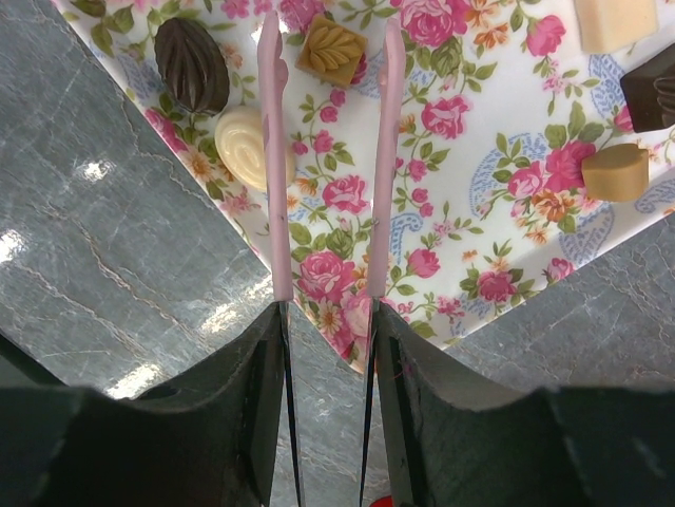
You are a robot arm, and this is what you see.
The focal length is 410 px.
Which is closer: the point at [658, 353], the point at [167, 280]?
The point at [167, 280]
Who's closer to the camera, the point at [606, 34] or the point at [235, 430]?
The point at [235, 430]
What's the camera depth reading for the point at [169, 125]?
About 0.160 metres
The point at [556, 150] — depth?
About 0.182 metres
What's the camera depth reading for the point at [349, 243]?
About 0.191 metres
